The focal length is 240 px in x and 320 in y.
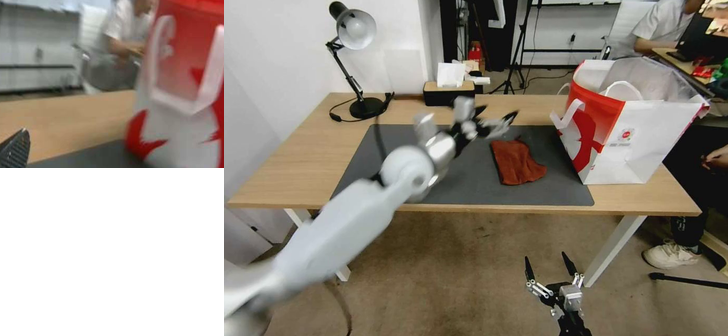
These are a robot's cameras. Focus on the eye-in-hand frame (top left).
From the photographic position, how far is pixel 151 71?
525 mm

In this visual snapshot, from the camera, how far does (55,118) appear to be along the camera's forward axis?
61.6cm

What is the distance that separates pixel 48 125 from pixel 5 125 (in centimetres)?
9.6

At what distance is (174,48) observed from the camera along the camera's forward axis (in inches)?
19.01

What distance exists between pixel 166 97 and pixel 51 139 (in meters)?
0.256

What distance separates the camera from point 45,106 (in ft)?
2.145

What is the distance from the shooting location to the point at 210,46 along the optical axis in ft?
1.436

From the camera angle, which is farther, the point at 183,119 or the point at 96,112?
the point at 96,112

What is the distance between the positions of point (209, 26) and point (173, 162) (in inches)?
8.41

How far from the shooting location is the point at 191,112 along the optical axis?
46.3cm

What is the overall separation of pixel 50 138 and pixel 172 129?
0.859 ft

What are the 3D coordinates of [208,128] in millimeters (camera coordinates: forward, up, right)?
(457, -63, 180)

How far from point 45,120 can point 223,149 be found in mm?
396

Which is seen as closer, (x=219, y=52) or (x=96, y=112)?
(x=219, y=52)

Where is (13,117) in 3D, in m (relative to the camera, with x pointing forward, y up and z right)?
(0.564, -0.059, -0.230)

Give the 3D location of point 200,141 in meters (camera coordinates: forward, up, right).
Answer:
(0.468, -0.084, 0.170)

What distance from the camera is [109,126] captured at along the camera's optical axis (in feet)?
2.165

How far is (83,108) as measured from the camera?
0.704m

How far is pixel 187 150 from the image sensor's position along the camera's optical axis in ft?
1.592

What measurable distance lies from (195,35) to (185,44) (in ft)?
0.072
